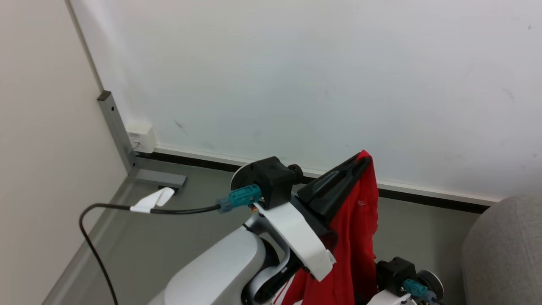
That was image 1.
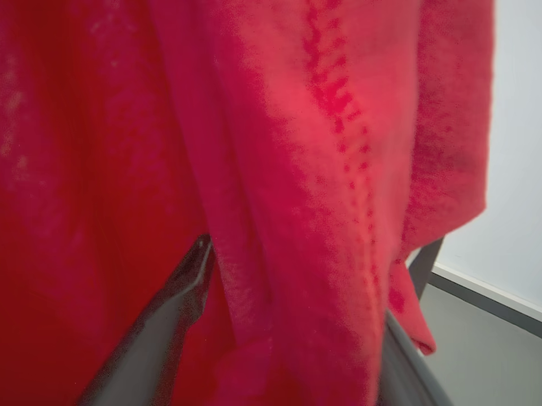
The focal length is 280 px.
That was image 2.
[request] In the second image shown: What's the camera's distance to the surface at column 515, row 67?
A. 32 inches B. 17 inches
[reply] B
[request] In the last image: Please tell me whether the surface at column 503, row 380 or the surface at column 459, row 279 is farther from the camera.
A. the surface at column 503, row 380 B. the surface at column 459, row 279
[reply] B
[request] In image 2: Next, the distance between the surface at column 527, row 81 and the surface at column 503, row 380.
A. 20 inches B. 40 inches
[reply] A
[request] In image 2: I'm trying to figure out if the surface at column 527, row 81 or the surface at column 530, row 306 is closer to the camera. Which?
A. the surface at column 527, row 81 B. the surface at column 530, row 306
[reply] A
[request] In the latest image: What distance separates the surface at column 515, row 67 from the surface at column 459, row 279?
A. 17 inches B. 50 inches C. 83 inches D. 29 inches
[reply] A
